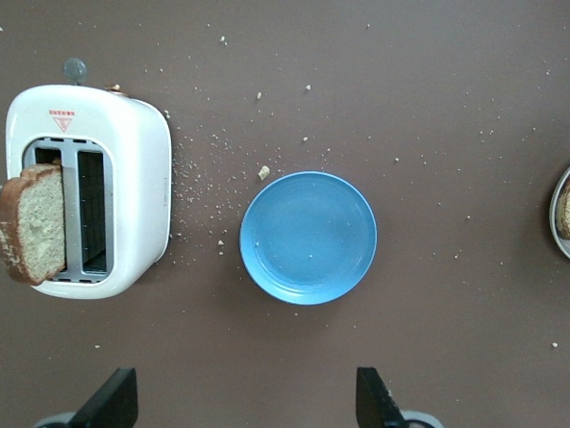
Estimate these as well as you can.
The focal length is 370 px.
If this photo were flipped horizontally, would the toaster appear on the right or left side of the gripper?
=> right
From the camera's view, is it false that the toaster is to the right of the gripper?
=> yes
